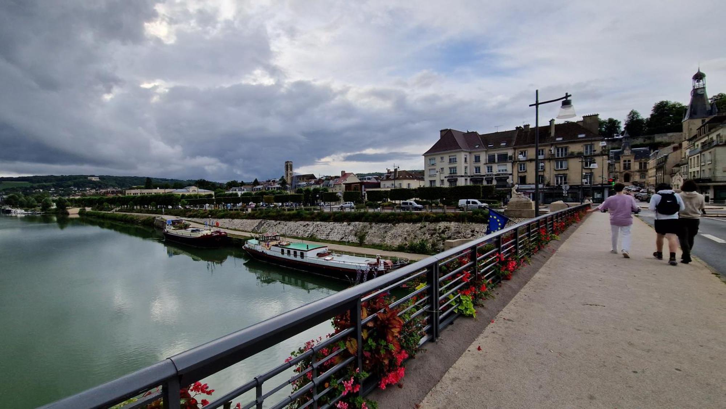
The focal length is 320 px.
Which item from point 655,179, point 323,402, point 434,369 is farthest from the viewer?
point 655,179

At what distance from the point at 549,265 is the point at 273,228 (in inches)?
1544

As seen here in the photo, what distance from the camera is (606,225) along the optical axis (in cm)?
1398

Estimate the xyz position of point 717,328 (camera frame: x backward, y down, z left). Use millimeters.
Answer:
(-3703, 1428, -4089)

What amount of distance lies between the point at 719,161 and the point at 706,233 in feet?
150

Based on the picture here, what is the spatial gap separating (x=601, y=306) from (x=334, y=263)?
18605mm

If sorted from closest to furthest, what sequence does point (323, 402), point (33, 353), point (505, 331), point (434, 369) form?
point (323, 402) < point (434, 369) < point (505, 331) < point (33, 353)

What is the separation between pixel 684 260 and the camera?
21.5 ft

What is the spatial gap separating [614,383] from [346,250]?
2497 cm

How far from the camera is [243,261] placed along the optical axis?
102 ft

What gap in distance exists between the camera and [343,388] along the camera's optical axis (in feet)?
7.63

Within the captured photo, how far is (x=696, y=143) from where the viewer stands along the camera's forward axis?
49.1 metres

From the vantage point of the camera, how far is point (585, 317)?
13.6 feet

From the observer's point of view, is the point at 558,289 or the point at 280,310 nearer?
the point at 558,289

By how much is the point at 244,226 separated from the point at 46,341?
34521 millimetres

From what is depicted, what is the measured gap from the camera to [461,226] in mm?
26344

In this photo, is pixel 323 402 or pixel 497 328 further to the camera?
pixel 497 328

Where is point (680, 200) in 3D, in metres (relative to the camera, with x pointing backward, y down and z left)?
(-6.29, -0.09, -6.22)

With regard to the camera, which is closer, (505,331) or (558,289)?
(505,331)

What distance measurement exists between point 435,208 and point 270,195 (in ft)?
140

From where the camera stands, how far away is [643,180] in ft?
256

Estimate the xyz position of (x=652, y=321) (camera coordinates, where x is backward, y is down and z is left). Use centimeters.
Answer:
(-394, 144, -356)

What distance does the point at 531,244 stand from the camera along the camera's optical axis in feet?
25.7
